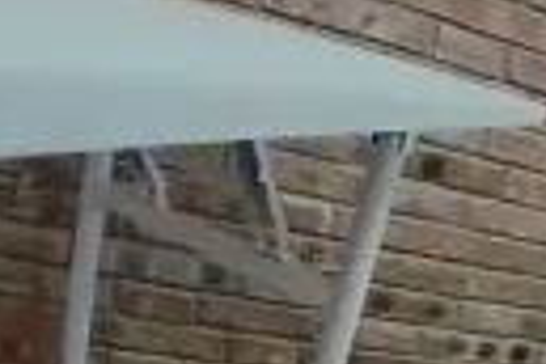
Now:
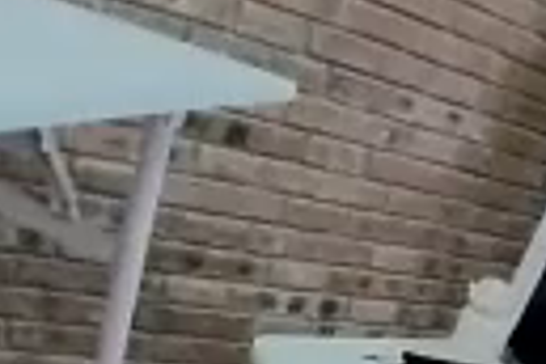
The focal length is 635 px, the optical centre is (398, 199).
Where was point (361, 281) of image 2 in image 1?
out of view
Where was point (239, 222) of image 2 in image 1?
[432, 261]
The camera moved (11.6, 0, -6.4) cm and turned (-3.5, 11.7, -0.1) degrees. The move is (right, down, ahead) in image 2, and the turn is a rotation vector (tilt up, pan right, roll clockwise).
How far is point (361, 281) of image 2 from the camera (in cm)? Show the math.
Same point in image 1: out of view, so can't triangulate
Depth ≈ 120.7 cm
